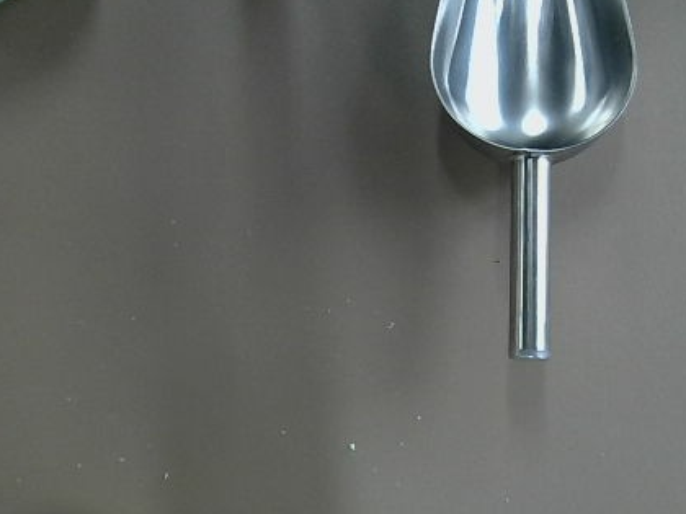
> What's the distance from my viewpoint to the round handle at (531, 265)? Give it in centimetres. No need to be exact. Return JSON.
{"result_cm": 33}
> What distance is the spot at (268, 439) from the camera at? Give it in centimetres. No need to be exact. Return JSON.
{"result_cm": 39}
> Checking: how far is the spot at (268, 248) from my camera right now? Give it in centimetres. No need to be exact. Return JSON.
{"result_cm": 40}
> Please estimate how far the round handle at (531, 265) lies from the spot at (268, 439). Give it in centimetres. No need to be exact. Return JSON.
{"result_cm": 16}
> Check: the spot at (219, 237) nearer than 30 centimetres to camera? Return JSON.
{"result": false}
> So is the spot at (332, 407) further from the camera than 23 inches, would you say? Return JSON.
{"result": false}
